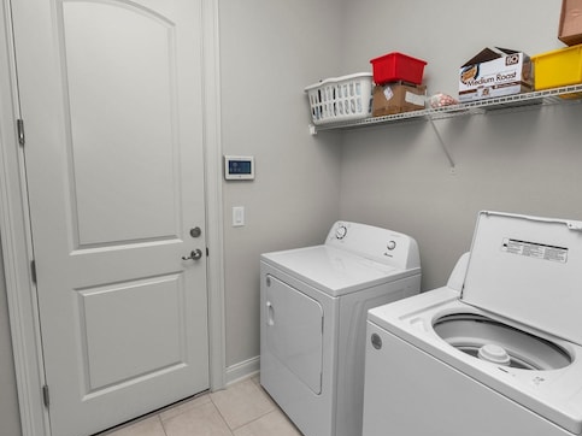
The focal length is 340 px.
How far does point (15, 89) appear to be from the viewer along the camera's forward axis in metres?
1.49

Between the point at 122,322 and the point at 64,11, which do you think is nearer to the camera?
the point at 64,11

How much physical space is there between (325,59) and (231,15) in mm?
711

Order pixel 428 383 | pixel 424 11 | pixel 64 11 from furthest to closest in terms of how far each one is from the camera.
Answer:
pixel 424 11 > pixel 64 11 > pixel 428 383

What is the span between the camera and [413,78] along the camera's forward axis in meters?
1.76

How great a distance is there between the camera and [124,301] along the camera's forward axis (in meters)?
1.86

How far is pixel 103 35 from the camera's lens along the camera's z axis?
64.5 inches

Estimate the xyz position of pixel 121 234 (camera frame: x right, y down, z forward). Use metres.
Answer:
(-0.87, 0.08, 1.80)

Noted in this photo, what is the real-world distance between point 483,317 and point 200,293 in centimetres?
150

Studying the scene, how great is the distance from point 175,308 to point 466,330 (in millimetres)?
1521

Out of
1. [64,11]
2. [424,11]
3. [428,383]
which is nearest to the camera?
[428,383]

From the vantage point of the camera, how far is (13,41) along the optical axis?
1465 mm

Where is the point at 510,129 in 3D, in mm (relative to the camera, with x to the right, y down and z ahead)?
(1023, -412, 1519)

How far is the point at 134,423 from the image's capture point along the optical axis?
1.95 metres

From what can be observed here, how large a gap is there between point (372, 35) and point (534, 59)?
117cm

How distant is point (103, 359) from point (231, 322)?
0.71 meters

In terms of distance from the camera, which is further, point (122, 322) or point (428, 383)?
point (122, 322)

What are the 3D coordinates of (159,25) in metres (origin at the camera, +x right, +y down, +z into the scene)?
(-0.67, -0.99, 1.76)

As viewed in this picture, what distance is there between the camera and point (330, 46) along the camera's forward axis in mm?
2362

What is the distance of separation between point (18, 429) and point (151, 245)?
3.28ft

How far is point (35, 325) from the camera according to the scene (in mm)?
1641

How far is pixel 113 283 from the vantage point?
182 centimetres
